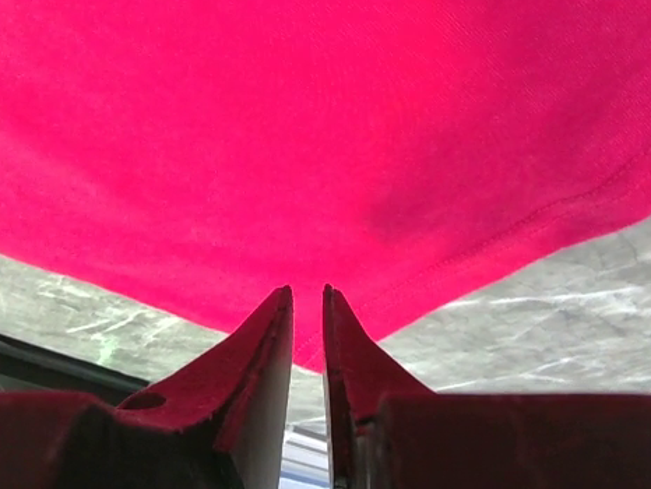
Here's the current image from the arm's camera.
**Seen from the camera, which is farther off, pixel x=450, y=341 or pixel x=513, y=281?**
pixel x=450, y=341

**For this image, determine the depth of pixel x=69, y=53.**
127 millimeters

**Which one is more in the foreground, pixel x=97, y=235 or pixel x=18, y=365?**
pixel x=97, y=235

**Distance from pixel x=69, y=53 to pixel x=513, y=281?**
160 millimeters

